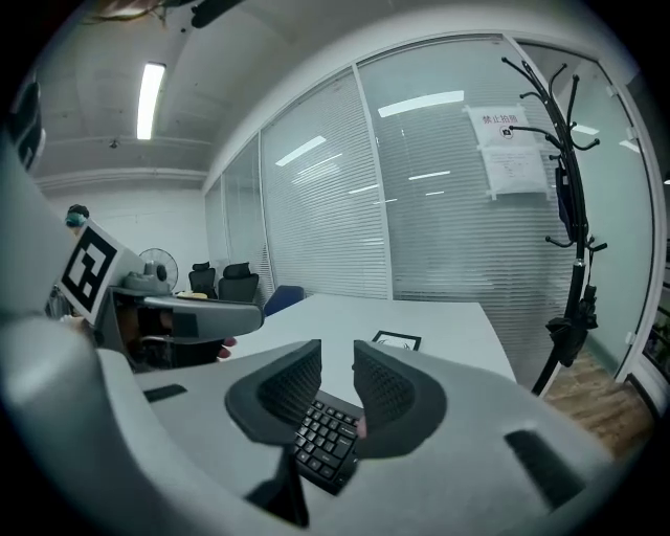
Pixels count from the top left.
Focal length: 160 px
<question>Checking: how far is the spot at pixel [362, 222] from my camera right now, in cm? A rough figure will do. Answer in a sentence.</question>
<answer>Seen from the camera, the spot at pixel [362, 222] lies at a depth of 89 centimeters.</answer>
<question>How far apart, point to point, are the spot at pixel [200, 163] and the spot at pixel [362, 222], in cm? A rough figure will do. Answer in a sentence.</question>
<answer>A straight line from the spot at pixel [200, 163] to the spot at pixel [362, 222] would be 420 centimeters long.</answer>
<question>In terms of distance to the camera, which is greater: the spot at pixel [448, 235] or the spot at pixel [219, 218]? Answer in a sentence.</question>
<answer>When the spot at pixel [448, 235] and the spot at pixel [219, 218] are compared by camera distance, the farther is the spot at pixel [219, 218].</answer>
<question>Please report the distance between the lens and the spot at pixel [241, 204]. In cm, please. A rough figure will do. Answer in a sentence.</question>
<answer>The range from the camera to the spot at pixel [241, 204] is 167 centimeters.</answer>
